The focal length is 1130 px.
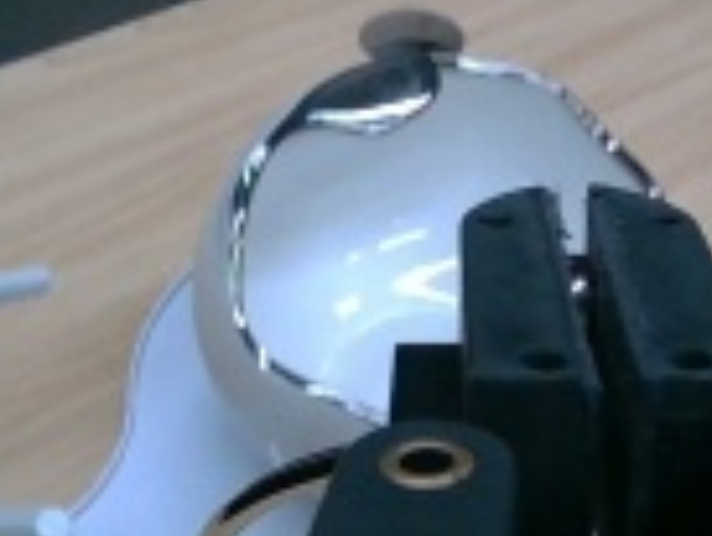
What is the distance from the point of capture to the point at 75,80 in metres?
0.50

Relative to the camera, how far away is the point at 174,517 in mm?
335

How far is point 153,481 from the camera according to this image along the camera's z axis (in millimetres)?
344

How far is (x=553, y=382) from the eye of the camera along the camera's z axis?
8.0 centimetres

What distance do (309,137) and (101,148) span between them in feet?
0.62

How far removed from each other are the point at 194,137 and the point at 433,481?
41.6 centimetres

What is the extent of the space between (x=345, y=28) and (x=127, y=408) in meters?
0.24

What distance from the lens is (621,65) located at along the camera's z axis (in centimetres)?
51.6

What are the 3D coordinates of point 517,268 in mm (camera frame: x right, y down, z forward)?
(14, 0, 96)

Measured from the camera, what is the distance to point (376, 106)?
0.30m

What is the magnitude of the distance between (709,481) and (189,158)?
40.3 centimetres

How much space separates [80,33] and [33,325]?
1.29m

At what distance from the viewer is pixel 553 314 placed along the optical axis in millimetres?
88

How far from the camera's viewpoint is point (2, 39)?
160.1 cm

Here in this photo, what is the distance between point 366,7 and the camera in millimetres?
545

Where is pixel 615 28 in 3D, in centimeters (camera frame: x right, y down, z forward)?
(12.7, -11.7, 53.6)

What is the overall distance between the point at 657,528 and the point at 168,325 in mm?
318

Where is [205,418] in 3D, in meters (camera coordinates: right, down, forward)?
(-0.046, 0.046, 0.360)
